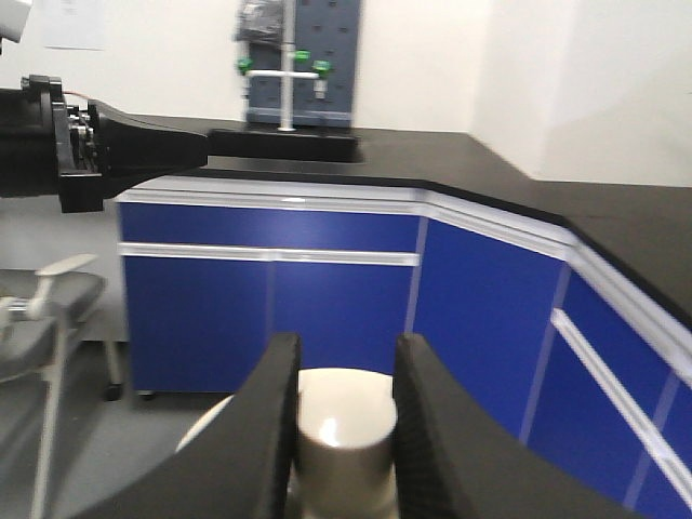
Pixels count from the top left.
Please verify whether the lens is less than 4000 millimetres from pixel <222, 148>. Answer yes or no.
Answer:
Yes.
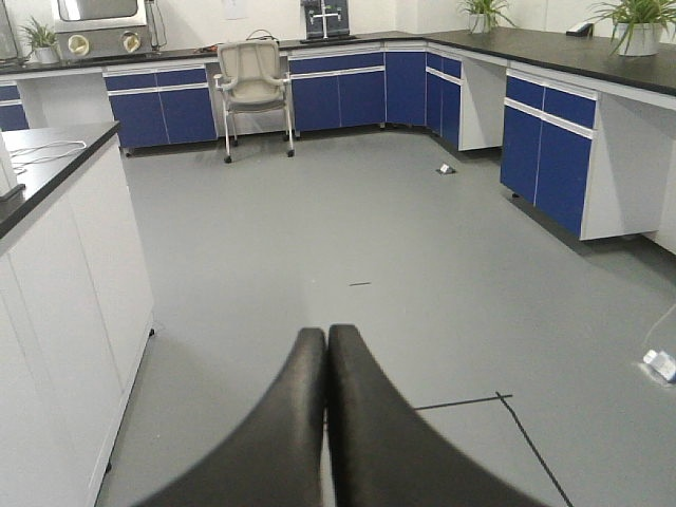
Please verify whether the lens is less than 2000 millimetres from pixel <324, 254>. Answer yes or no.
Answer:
No.
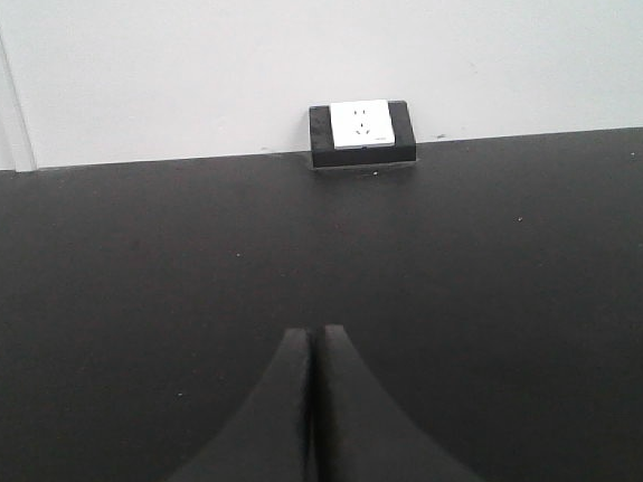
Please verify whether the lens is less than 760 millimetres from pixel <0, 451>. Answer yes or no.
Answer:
Yes.
